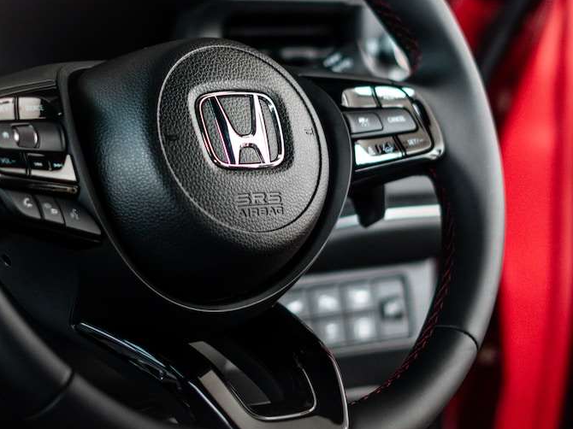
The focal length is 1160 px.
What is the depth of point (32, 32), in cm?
78.2
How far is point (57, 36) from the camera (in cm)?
80.2
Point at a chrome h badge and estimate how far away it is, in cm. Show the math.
Location: (240, 130)
Edge pixels: (202, 96), (281, 161)
Size in pixels = sqrt((281 - 202)^2 + (161 - 96)^2) = 102 px
Real size ≈ 5.4 cm
Distance from the camera = focal length * real size / size in pixels = 1160 * 5.4 / 102 = 61.4 cm
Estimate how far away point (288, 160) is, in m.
0.621
